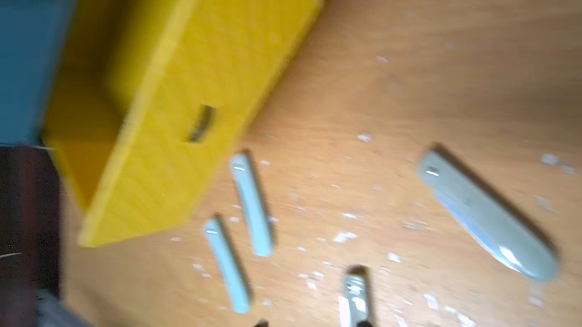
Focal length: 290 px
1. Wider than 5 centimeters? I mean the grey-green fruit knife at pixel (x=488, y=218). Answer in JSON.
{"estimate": false}
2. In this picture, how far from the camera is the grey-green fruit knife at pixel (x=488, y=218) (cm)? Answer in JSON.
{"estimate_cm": 18.3}
